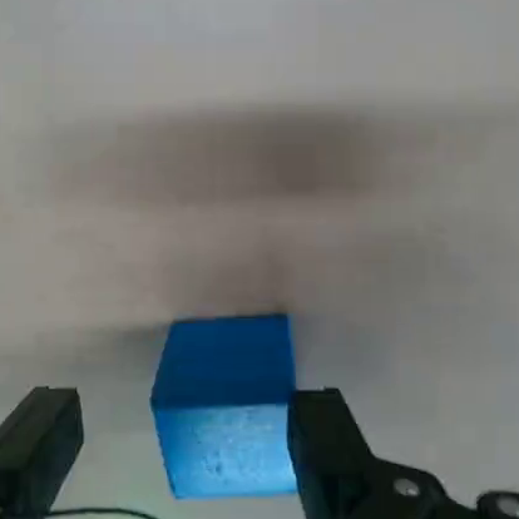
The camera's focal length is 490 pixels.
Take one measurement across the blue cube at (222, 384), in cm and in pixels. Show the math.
Physical size ≈ 6.7 cm
Opposite edges: (219, 317), (228, 497)
Apparent size = √((228 - 219)² + (497 - 317)²) = 180 px
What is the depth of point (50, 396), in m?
0.131
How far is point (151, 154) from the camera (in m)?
0.175
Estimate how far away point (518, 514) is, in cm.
8.5
